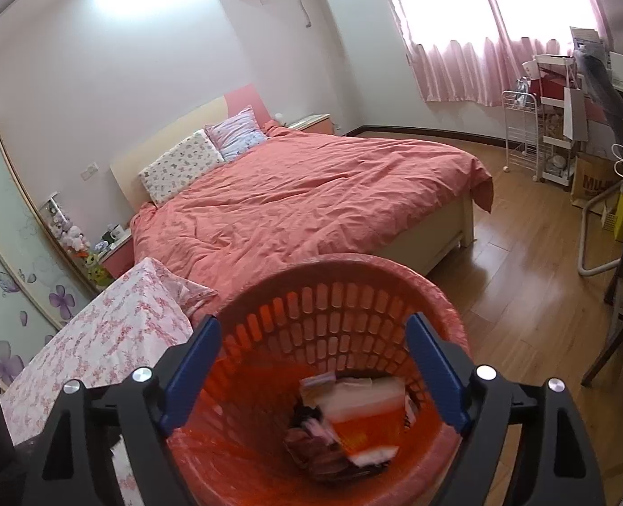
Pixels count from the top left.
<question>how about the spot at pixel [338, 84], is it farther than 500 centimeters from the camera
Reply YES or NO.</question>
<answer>NO</answer>
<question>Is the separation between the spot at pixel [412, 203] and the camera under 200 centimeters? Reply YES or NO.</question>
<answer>YES</answer>
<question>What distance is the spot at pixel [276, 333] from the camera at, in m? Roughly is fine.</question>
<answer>0.35 meters</answer>
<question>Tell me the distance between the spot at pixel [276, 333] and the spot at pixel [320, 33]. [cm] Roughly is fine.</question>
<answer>319 centimeters</answer>
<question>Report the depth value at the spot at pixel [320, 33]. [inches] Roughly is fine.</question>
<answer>91 inches</answer>
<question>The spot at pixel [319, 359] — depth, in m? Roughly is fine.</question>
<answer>0.39 meters</answer>
